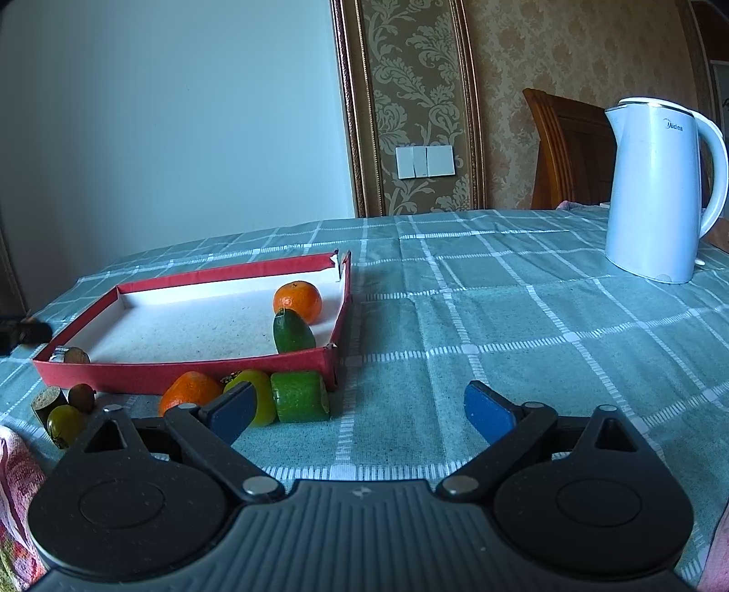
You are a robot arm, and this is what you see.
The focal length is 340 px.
Between the spot at (265, 76) and the spot at (596, 364), the nearer to the camera turns out to be the spot at (596, 364).
Between the spot at (442, 216) and the spot at (197, 461), the nearer to the camera turns out to be the spot at (197, 461).
Between the spot at (305, 242) and the spot at (546, 196), the nearer to the camera turns out to be the spot at (305, 242).
